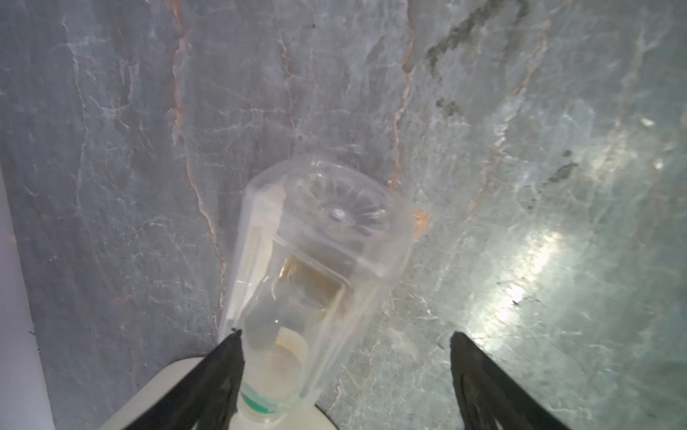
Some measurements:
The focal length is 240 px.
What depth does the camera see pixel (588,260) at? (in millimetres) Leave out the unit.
116
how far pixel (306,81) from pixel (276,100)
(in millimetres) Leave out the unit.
19
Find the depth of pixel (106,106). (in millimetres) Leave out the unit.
150
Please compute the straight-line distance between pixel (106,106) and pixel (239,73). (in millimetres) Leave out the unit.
97
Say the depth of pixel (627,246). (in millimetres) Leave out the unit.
110
